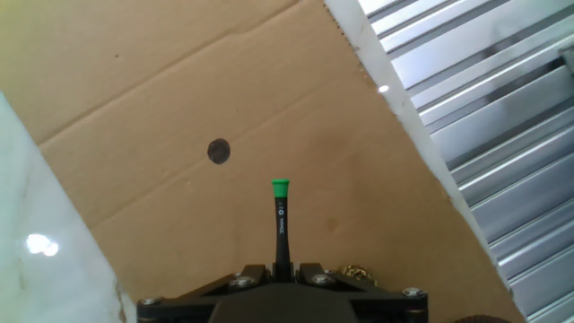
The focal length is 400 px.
* **the surface at <117, 307> depth estimate (inches):** 14.4
* **lens-to-surface at <19, 184> distance (inches):** 14.4
* **estimated 3D distance, the surface at <117, 307> to the surface at <422, 37> (inches):** 14.9
